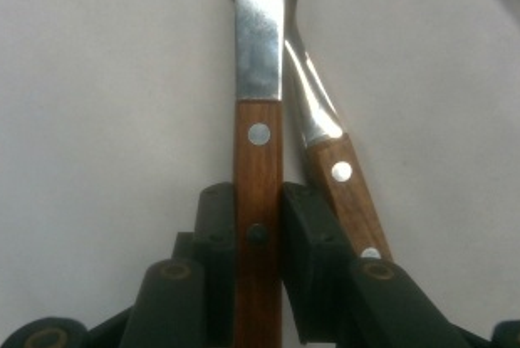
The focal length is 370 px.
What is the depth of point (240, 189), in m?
0.090
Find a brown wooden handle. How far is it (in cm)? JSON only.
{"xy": [346, 192], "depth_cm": 9.4}
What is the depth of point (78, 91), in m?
0.124
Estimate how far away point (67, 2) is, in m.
0.125
